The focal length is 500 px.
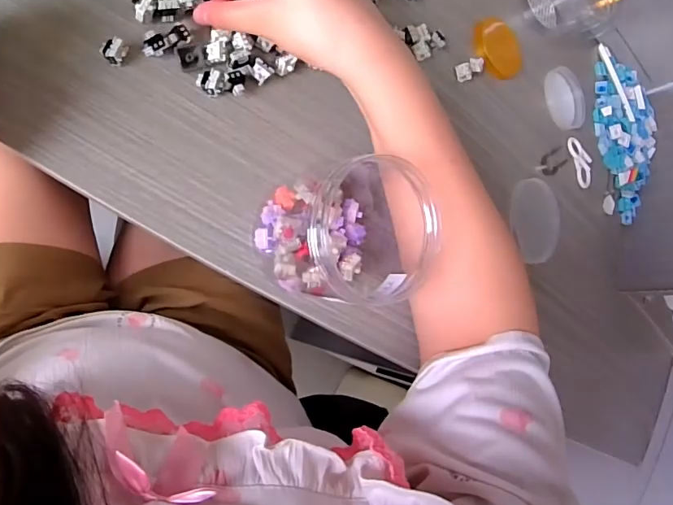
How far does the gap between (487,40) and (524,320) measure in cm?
27.2

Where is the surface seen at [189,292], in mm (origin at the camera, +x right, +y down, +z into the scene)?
(-141, 41, 474)

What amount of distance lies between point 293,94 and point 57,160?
0.173 m

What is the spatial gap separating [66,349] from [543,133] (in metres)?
0.510

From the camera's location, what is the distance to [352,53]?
0.273 metres

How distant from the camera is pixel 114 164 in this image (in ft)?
0.933

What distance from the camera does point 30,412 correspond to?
0.220 m

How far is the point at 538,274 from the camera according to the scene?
0.495 meters

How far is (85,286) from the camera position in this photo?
419 millimetres

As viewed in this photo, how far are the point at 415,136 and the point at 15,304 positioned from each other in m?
0.345

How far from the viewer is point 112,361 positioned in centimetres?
32.8

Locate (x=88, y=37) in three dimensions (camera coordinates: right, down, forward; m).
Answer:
(-0.155, -0.138, 0.270)

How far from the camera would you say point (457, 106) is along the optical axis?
44.2 cm

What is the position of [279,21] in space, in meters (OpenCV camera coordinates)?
(-0.029, -0.135, 0.273)

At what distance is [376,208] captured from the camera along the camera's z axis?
1.209 ft

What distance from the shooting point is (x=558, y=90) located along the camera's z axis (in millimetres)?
532

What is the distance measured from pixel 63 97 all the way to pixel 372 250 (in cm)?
23.8
